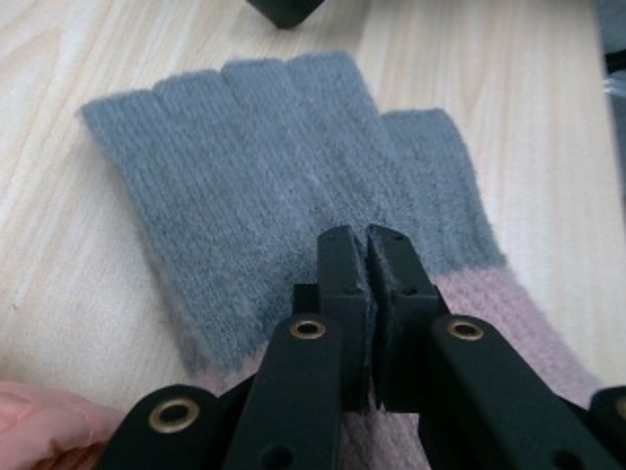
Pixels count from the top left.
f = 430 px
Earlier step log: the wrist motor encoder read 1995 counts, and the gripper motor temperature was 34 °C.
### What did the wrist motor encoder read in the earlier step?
The wrist motor encoder read 1995 counts.

### What depth would a depth sensor at the camera report for the spot at (208, 230)? Measure in m.
The distance from the camera to the spot at (208, 230) comes out to 0.126 metres.

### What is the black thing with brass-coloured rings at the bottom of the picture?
A robot gripper

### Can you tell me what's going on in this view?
A black gripper is positioned over a grey and pink knitted item lying on a pale wood-grain surface. Something puffy and pink sits in the lower left corner, and part of a dark object shows at the top.

### Farther one, the spot at (623, 447) or the spot at (288, 42)?
Of the spot at (623, 447) and the spot at (288, 42), the one farther from the camera is the spot at (288, 42).

### Measure the straight-line distance from the spot at (208, 230) to the grey knit glove seen at (300, 185). Measure in m.
The grey knit glove seen at (300, 185) lies at a distance from the spot at (208, 230) of about 0.036 metres.

### Looking at this photo, is the spot at (405, 335) farther from the camera than the grey knit glove seen at (300, 185)? Answer yes or no.
no

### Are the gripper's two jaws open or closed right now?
Nearly closed

